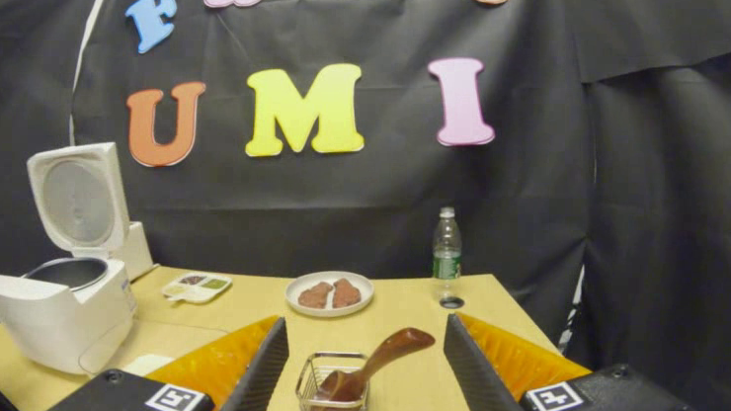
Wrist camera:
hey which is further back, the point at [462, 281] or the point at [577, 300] Looks like the point at [577, 300].
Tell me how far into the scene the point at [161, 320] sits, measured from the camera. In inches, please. I'd say 20.2 inches.
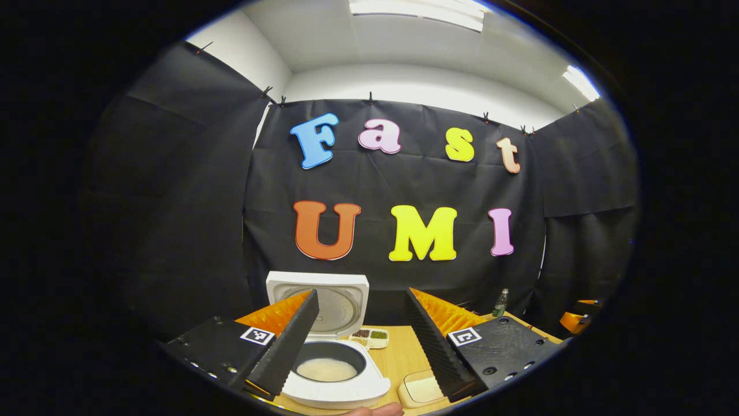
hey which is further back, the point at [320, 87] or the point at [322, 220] Looks like the point at [320, 87].
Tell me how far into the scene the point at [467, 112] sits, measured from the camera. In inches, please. I'd say 35.5 inches.
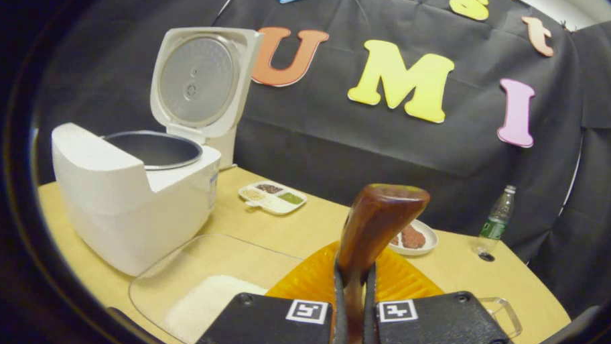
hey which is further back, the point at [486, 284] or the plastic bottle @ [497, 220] Looks like the plastic bottle @ [497, 220].
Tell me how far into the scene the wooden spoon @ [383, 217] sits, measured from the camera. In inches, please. I'd say 3.2 inches.
